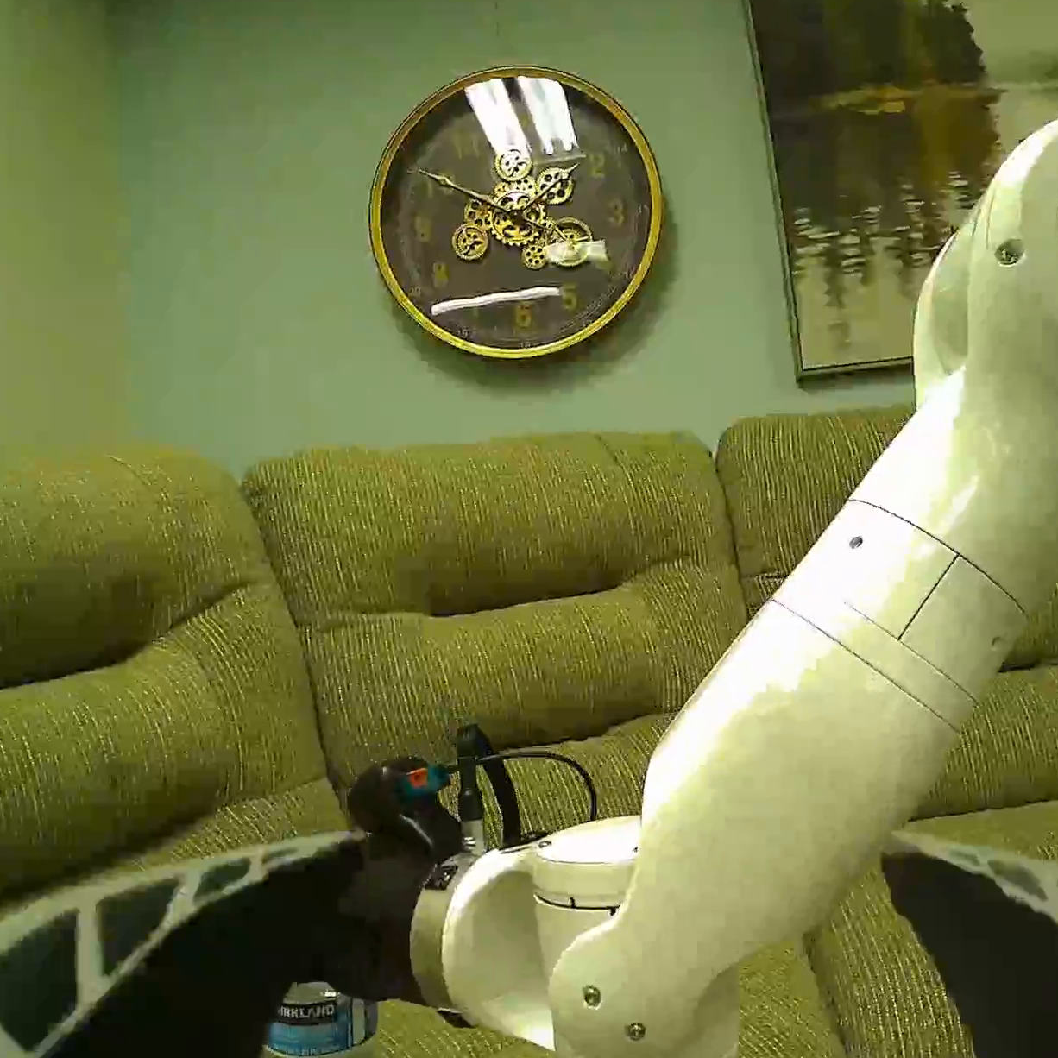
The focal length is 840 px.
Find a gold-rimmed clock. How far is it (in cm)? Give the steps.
Pixel: (517, 210)
Endpoints: (369, 212), (662, 212)
Span in pixels = 662 - 369 = 293 px
Actual span: about 59.5 cm
Distance from the camera = focal length * actual span / span in pixels = 840 * 59.5 / 293 = 170.6 cm
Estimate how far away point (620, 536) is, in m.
1.273
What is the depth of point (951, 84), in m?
1.586
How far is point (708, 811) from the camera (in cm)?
28.6
